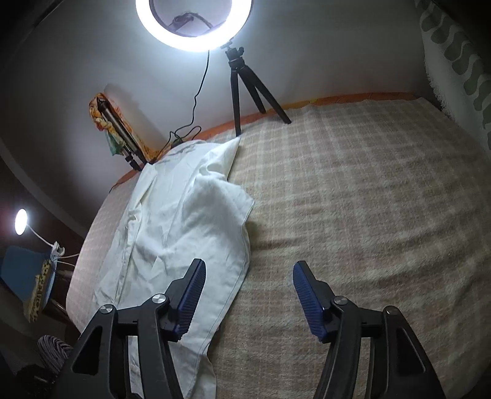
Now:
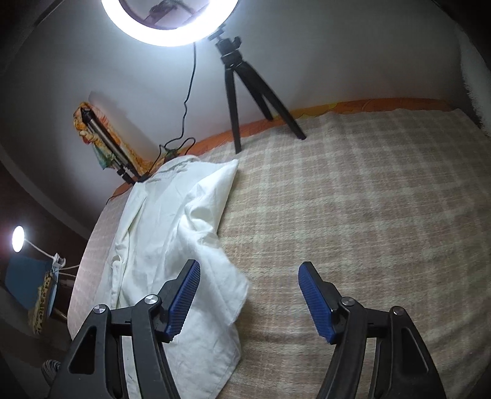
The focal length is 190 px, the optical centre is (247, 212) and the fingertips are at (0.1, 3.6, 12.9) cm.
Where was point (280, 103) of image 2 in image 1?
[272, 97]
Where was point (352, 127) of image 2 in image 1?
[326, 114]
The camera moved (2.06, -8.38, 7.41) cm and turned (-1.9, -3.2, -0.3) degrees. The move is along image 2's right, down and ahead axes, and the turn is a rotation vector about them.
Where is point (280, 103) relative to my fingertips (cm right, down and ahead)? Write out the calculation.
In image 1: (272, 97)
Lens distortion: too large to triangulate
Estimated depth ≈ 25.4 cm
Right of the camera ≈ 5.0 cm
Down from the camera ≈ -16.8 cm
Offset = (right, down, depth) - fingertips = (5.0, -16.8, 25.4) - (0.1, 3.6, 12.9) = (4.9, -20.4, 12.5) cm
Between the fingers? no
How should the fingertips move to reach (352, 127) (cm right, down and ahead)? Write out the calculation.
In image 1: (326, 114)
Lens distortion: too large to triangulate
Estimated depth ≈ 24.7 cm
Right of the camera ≈ 16.7 cm
Down from the camera ≈ -13.5 cm
Offset = (right, down, depth) - fingertips = (16.7, -13.5, 24.7) - (0.1, 3.6, 12.9) = (16.6, -17.1, 11.8) cm
Between the fingers? no
